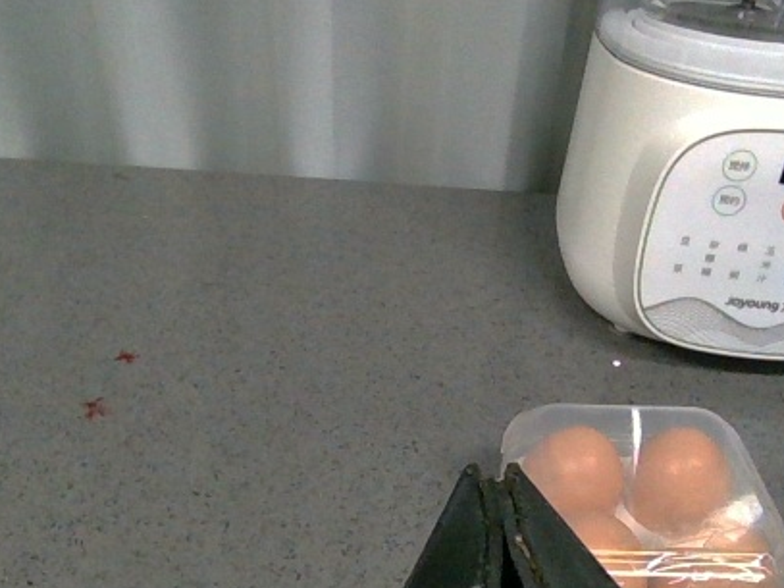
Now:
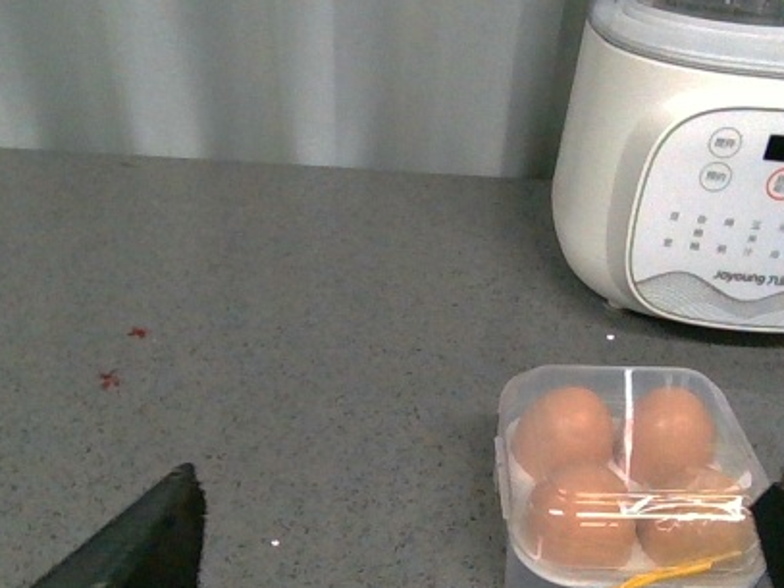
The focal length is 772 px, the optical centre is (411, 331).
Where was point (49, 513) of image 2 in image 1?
[26, 557]
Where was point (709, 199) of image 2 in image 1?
[722, 223]
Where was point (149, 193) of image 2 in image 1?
[141, 206]
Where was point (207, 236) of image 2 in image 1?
[200, 252]
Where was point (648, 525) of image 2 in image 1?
[661, 584]
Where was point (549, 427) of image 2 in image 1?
[556, 470]
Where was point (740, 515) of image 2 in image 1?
[760, 576]
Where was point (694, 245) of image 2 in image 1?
[705, 271]
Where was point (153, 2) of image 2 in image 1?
[146, 10]
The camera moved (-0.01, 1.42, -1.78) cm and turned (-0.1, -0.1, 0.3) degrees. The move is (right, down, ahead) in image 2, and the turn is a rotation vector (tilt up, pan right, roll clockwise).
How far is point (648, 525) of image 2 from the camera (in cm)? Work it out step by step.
Same point in image 1: (661, 584)
Lens distortion: small
Corrected for the turn = (661, 584) rotated by (0.1, 0.1, -0.3) degrees = (664, 581)
Shift in y = 581 - 525 = 56 px
Pixels from centre = 581 - 331 = 250 px
Depth = (focal length × move down - pixels from centre × move ahead) / shift = (772 × 1.42 - 250 × (-1.78)) / 56 = (1096.24 - (-445)) / 56 = 1541.24 / 56 = 27.5 cm
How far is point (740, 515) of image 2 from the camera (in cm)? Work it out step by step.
Same point in image 1: (760, 576)
Lens distortion: small
Corrected for the turn = (760, 576) rotated by (0.1, 0.1, -0.3) degrees = (763, 573)
Shift in y = 573 - 515 = 58 px
Pixels from centre = 573 - 331 = 242 px
Depth = (focal length × move down - pixels from centre × move ahead) / shift = (772 × 1.42 - 242 × (-1.78)) / 58 = (1096.24 - (-430.76)) / 58 = 1527 / 58 = 26.3 cm
